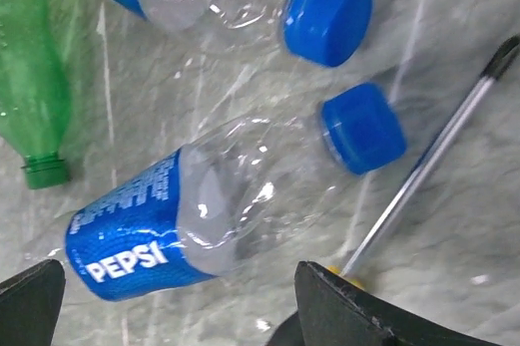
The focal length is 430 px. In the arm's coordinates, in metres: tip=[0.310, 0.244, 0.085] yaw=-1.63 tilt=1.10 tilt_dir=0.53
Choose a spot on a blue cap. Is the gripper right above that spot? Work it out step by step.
Blue cap: at (330, 2)
Going straight down, the gripper lands at: (299, 252)
Error right in the image ≈ 0.035 m
Error up in the image ≈ 0.091 m
Image right, in the arm's axes = (cos(yaw), sin(yaw)) = (cos(-1.63), sin(-1.63)) = (-0.059, -0.998)
Image up, in the arm's axes = (-sin(yaw), cos(yaw)) = (0.998, -0.059)
Move = error right · image right + error up · image up = 0.035 · (-0.059, -0.998) + 0.091 · (0.998, -0.059) = (0.089, -0.040) m
New position = tip + move = (0.310, 0.244) + (0.089, -0.040) = (0.399, 0.204) m
Distance to move = √(0.089² + (-0.040)²) = 0.098 m
Lined up (within 0.02 m)? 0.098 ≥ 0.02, so no
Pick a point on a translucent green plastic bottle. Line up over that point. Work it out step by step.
Translucent green plastic bottle: at (2, 3)
Going straight down, the gripper lands at: (299, 252)
Error right in the image ≈ -0.194 m
Error up in the image ≈ 0.158 m
Image right, in the arm's axes = (cos(yaw), sin(yaw)) = (cos(-1.63), sin(-1.63)) = (-0.059, -0.998)
Image up, in the arm's axes = (-sin(yaw), cos(yaw)) = (0.998, -0.059)
Move = error right · image right + error up · image up = -0.194 · (-0.059, -0.998) + 0.158 · (0.998, -0.059) = (0.169, 0.184) m
New position = tip + move = (0.310, 0.244) + (0.169, 0.184) = (0.479, 0.428) m
Distance to move = √(0.169² + 0.184²) = 0.250 m
Lined up already (within 0.02 m)? 0.250 ≥ 0.02, so no
